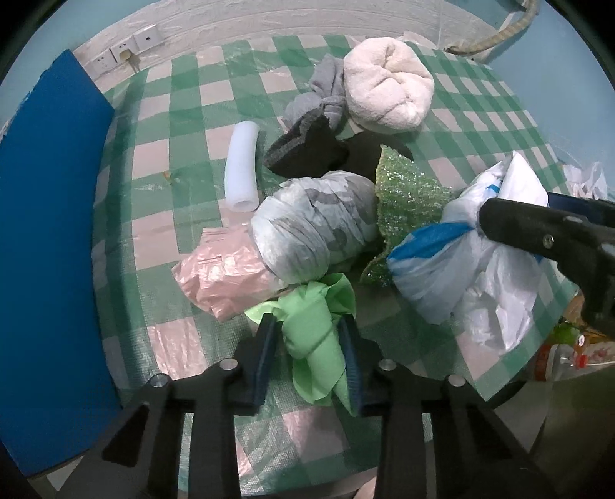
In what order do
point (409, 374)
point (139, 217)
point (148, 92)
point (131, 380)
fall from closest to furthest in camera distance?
point (409, 374) → point (131, 380) → point (139, 217) → point (148, 92)

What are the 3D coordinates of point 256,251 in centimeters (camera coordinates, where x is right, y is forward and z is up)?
(-2.2, 10.5, 0.3)

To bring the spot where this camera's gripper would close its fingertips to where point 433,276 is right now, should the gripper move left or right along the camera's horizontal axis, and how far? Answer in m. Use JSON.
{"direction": "right", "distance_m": 0.055}

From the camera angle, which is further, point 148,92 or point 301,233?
point 148,92

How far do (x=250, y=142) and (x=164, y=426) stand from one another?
16.4cm

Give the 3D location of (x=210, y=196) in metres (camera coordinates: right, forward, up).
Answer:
(-0.062, 0.142, 0.041)

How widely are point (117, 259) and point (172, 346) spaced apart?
0.224 ft

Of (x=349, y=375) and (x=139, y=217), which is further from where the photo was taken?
(x=139, y=217)

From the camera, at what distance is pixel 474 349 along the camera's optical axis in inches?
4.86

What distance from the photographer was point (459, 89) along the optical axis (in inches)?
8.34

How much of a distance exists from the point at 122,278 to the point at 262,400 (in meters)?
0.118

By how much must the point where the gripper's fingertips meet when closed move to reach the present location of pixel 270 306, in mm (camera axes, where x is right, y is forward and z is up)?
(-17, -15, 11)

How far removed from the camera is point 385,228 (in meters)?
0.111

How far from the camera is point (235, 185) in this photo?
0.137 m

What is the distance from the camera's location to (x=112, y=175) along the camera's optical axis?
132mm

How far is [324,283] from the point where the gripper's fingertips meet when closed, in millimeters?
27

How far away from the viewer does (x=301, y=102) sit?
0.142m

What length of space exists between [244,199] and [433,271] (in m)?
0.111

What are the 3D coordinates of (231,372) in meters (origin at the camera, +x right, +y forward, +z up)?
(-0.025, 0.070, -0.039)

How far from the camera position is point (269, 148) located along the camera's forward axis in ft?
0.485

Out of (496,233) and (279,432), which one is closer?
(496,233)

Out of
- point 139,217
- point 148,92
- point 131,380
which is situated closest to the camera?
point 131,380

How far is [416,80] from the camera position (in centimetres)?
13.1

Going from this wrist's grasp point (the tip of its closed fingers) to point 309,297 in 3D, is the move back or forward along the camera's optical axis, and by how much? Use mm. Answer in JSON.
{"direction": "back", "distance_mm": 22}

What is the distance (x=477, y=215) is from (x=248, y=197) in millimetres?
125

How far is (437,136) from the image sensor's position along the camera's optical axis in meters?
0.189
